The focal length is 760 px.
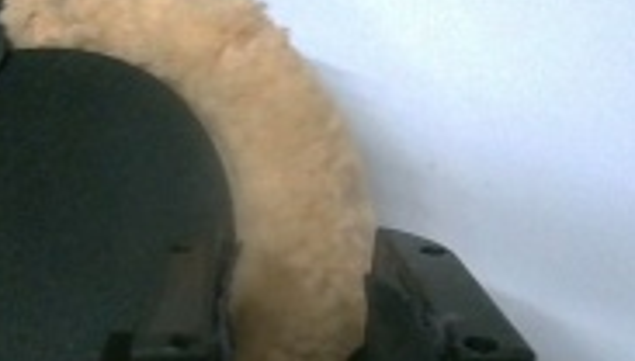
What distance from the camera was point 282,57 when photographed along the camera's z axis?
13.4 centimetres

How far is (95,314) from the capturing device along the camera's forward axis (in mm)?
108

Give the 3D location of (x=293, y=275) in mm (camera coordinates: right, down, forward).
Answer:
(-4, 14, 106)

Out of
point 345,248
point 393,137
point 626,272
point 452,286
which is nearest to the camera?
point 452,286

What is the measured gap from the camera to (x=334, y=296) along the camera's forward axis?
0.105m

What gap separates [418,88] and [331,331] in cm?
7.2

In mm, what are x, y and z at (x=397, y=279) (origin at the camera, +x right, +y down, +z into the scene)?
(9, 12, 93)

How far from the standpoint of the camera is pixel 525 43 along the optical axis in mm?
163

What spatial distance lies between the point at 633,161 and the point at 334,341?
7.4cm

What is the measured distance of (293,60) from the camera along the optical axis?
0.135 metres

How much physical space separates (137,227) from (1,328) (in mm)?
26

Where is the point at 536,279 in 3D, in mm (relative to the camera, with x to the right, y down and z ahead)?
(37, 17, 134)

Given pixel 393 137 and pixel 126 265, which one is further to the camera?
pixel 393 137

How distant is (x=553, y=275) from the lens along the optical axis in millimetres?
134

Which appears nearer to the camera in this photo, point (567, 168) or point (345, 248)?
point (345, 248)

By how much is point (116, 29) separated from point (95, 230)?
4.5 cm

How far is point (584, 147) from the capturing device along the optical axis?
0.147m

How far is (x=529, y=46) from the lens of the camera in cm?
16.2

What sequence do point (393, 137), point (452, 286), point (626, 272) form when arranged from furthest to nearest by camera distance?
point (393, 137)
point (626, 272)
point (452, 286)

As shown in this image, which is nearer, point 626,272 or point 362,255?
point 362,255

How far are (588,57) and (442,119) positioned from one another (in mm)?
31

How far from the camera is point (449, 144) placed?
15.1 centimetres
